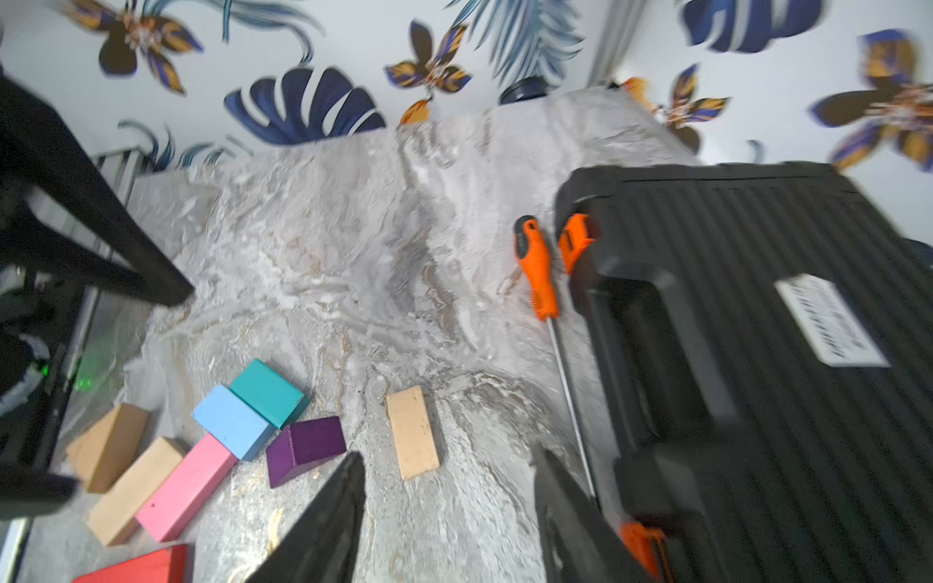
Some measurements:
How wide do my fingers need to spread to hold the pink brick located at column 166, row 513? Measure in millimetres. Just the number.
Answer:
32
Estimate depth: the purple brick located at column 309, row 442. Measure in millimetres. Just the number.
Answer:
246
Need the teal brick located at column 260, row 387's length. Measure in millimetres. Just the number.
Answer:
62
